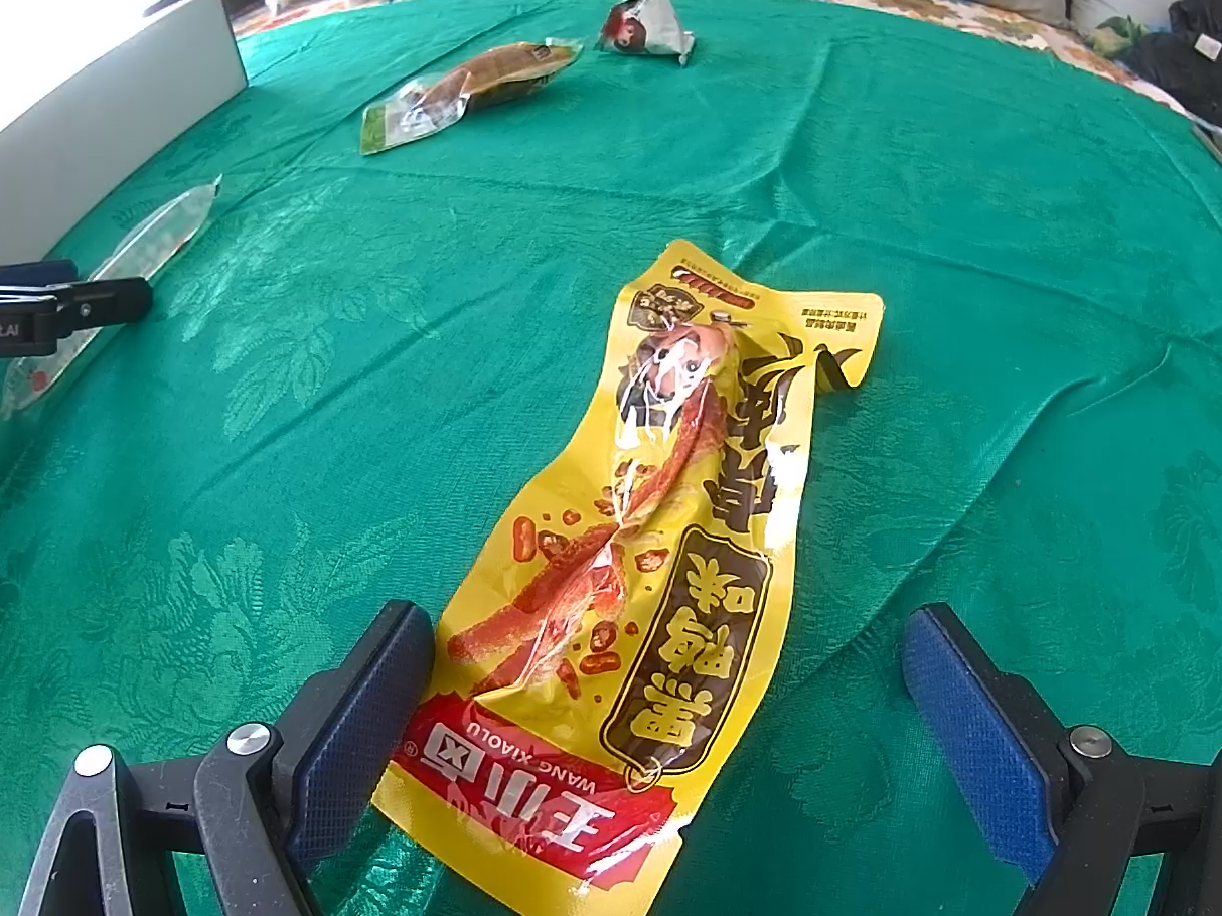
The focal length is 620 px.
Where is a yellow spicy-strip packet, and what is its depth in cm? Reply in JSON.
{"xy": [638, 579], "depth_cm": 10.7}
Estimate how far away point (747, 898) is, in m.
0.085
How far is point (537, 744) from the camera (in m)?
0.094
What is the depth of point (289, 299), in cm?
18.3
